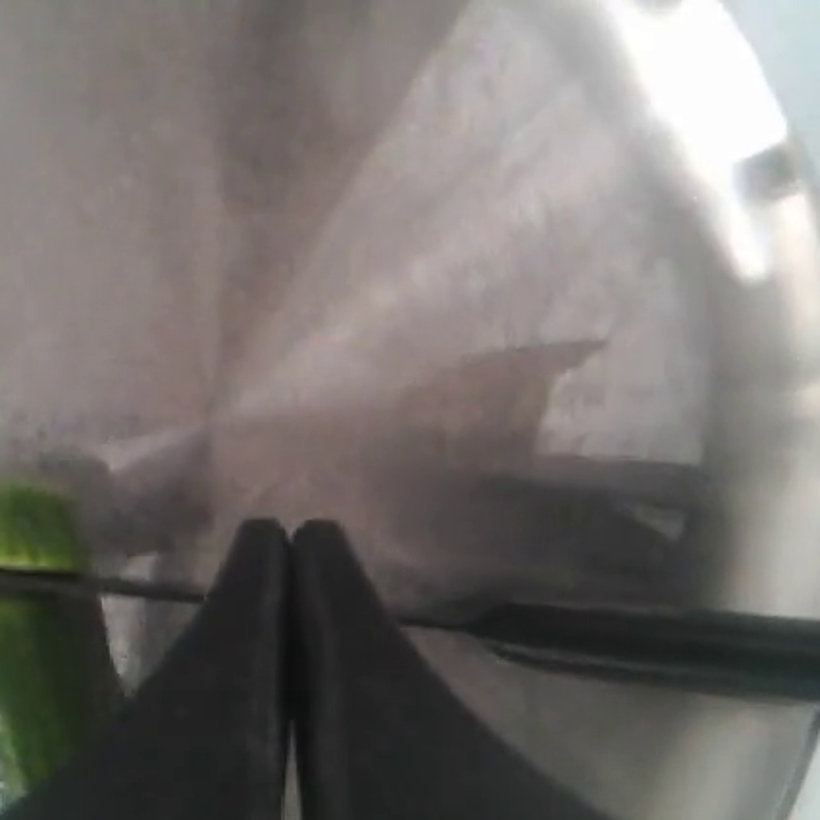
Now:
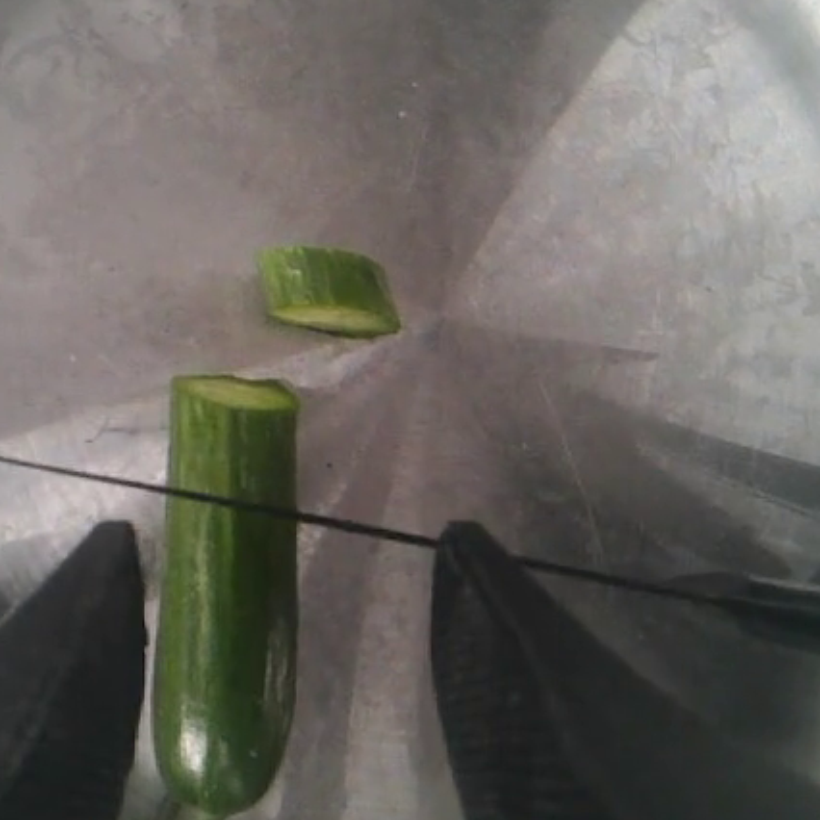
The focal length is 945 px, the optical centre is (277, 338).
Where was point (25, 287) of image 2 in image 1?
out of view
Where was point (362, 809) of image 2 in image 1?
out of view
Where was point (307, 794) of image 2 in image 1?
out of view
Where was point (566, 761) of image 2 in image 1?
on the gripper
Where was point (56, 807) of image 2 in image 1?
on the gripper
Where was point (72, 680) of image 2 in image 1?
on the gripper
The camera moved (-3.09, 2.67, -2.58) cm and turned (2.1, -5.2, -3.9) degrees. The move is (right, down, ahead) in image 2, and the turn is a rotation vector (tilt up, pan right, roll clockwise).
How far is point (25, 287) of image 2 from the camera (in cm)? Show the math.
Same point in image 1: out of view, so can't triangulate
Estimated depth ≈ 19.2 cm
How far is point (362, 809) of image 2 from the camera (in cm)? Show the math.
Same point in image 1: out of view, so can't triangulate
Estimated depth ≈ 18.7 cm
